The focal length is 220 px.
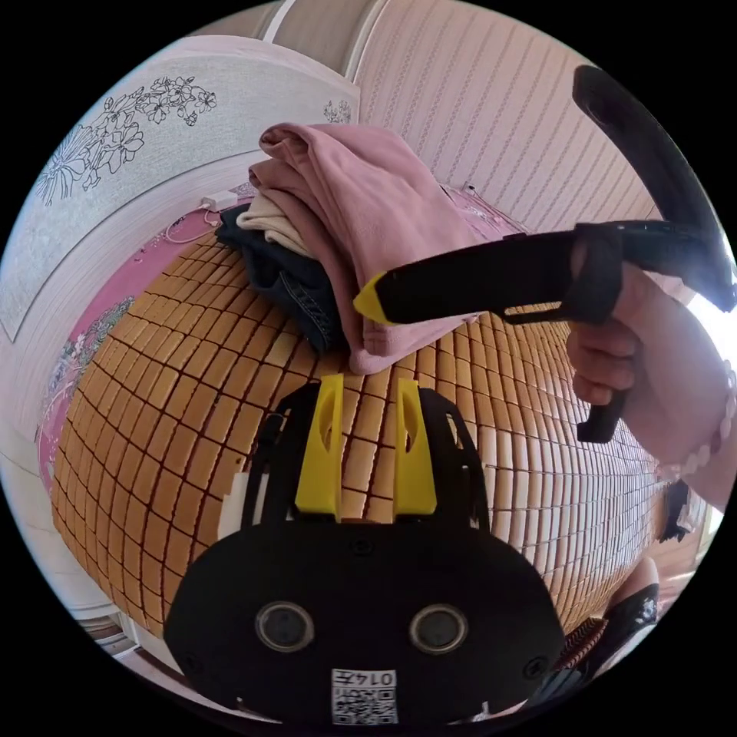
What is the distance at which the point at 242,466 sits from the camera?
0.453 feet

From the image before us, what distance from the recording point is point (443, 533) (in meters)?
0.047

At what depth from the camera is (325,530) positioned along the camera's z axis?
0.159 ft

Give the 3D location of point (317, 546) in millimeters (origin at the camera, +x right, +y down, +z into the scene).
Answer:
(-14, 44, 44)

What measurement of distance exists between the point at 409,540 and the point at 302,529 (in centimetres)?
2.9

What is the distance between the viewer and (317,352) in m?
0.202

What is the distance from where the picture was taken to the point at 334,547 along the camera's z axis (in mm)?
44

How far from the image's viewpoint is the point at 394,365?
0.708 feet

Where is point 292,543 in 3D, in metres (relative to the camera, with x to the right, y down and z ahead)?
(-0.021, 0.044, 0.044)

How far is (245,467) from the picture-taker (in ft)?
0.455

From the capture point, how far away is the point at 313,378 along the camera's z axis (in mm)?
189

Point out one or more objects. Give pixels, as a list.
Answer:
- cream garment [269, 219]
- pink long sleeve [377, 191]
- bamboo mat [191, 398]
